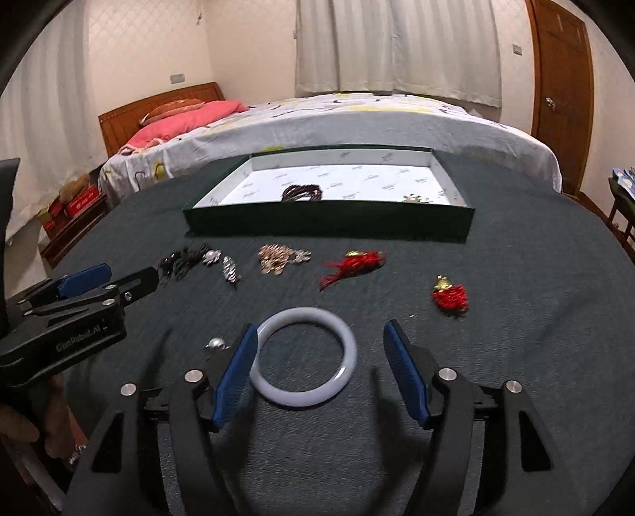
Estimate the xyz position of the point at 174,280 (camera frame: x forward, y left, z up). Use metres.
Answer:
(0.218, 0.151, -0.014)

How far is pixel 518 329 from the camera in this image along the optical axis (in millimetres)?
132

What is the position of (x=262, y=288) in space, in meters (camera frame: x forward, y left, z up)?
(0.196, 0.048, -0.018)

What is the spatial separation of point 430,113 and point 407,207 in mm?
463

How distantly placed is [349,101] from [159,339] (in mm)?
1171

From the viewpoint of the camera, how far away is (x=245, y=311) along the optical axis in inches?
7.07

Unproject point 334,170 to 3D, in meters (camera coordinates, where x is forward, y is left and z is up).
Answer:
(0.372, -0.021, 0.154)

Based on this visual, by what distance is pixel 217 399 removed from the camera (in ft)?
0.205

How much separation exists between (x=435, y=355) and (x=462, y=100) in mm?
2014

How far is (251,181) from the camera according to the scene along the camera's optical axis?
385mm

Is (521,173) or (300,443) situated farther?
(521,173)

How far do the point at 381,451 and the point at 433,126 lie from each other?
631 mm

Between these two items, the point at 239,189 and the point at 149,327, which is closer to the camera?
the point at 149,327

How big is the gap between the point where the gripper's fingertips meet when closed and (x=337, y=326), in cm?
2.5

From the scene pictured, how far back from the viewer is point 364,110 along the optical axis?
1.728 feet

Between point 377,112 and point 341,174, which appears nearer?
point 341,174

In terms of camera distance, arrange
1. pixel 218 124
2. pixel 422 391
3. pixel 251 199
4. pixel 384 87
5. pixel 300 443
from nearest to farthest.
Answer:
pixel 422 391, pixel 300 443, pixel 251 199, pixel 218 124, pixel 384 87

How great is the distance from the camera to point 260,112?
1.020m

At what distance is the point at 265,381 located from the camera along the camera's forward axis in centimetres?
12.8

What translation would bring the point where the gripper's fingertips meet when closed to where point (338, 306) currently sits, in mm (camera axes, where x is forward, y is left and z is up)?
(46, -12, 8)

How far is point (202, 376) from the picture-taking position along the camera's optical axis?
2.67 inches

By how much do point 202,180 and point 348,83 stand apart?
5.489 feet

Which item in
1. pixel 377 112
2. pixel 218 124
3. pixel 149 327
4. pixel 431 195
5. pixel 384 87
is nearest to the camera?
pixel 149 327

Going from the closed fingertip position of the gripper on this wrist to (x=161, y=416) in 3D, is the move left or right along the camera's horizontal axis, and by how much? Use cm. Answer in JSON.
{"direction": "left", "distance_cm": 5.3}

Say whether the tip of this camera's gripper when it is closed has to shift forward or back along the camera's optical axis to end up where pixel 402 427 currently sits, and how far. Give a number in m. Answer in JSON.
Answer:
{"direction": "back", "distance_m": 0.025}

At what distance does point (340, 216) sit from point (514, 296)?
175 millimetres

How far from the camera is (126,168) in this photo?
0.818m
